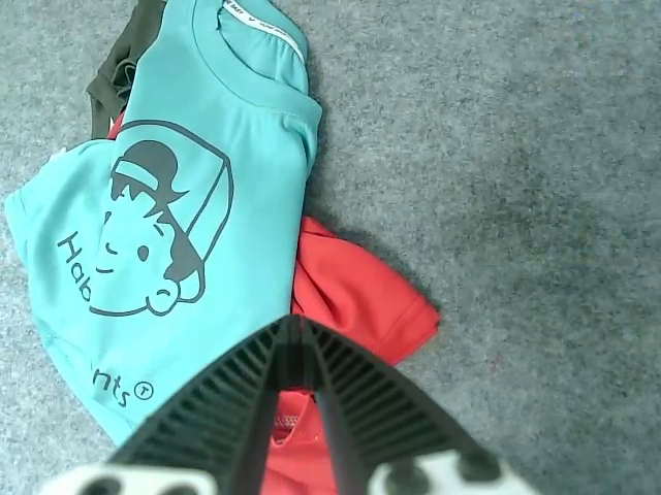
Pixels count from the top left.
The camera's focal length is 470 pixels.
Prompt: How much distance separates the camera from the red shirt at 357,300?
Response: approximately 265 millimetres

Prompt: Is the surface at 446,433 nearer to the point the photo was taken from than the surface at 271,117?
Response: yes

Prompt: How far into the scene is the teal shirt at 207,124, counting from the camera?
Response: approximately 315 millimetres

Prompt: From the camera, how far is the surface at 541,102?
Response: approximately 298 millimetres

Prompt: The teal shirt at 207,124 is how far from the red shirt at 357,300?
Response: approximately 158 millimetres

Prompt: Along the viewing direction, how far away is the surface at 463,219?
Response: approximately 294 millimetres

